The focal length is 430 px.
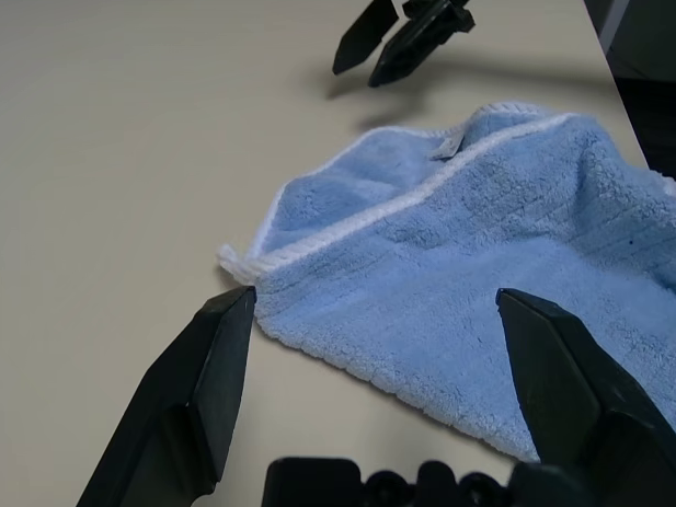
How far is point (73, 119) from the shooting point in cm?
34.8

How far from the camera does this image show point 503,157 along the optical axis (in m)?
0.214

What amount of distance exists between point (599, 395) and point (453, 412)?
11.0 centimetres

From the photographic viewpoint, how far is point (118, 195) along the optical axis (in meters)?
0.283

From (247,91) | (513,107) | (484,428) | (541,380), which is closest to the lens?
(541,380)

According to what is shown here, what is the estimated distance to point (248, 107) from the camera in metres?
0.355

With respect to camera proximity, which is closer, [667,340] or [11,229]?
[667,340]

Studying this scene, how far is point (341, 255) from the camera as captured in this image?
20.7cm

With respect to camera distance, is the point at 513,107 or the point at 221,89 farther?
the point at 221,89

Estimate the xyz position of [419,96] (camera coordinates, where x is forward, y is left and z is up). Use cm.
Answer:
(36.5, -6.8, 13.2)

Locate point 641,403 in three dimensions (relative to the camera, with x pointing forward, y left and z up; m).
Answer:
(0.073, -0.051, -0.025)

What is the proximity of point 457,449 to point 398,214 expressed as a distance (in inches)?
4.25

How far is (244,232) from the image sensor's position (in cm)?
25.8

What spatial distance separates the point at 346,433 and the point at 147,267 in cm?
14.3

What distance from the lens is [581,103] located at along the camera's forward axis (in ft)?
1.176

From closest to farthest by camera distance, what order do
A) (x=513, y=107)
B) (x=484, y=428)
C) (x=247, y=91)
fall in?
(x=484, y=428) → (x=513, y=107) → (x=247, y=91)

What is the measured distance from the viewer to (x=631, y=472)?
0.069 metres

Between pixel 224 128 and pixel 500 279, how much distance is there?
0.237 meters

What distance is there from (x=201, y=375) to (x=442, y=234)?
0.534 ft

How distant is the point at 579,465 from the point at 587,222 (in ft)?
0.533

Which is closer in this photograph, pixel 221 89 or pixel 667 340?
pixel 667 340

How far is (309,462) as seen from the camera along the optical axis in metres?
0.063

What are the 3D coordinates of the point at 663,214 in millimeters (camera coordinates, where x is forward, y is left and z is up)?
(189, -142, 17)
